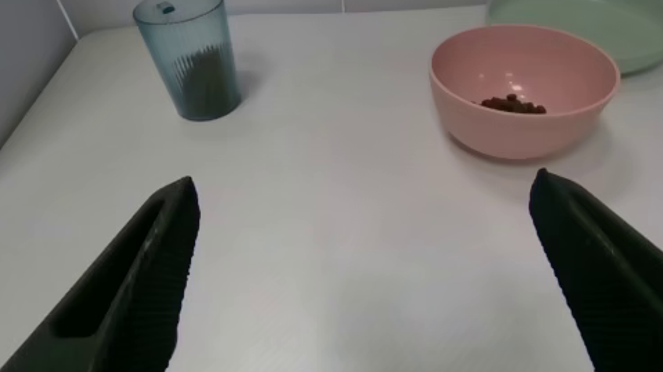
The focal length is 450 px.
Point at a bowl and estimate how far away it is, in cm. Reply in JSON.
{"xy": [525, 87], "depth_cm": 43.0}
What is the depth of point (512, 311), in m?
0.293
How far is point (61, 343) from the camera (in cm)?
7.2
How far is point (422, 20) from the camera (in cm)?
60.3
